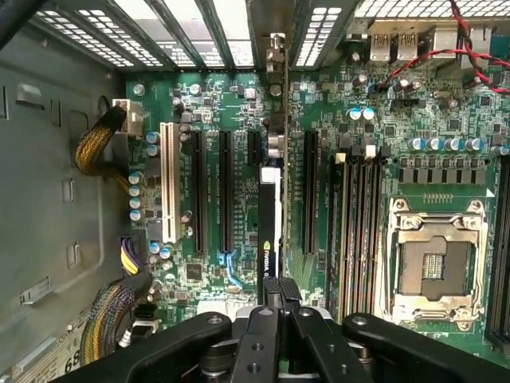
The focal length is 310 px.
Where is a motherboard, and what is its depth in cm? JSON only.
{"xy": [383, 199], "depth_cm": 23.0}
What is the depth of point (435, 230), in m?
0.228
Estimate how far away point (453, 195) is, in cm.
22.8
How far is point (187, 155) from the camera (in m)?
0.231
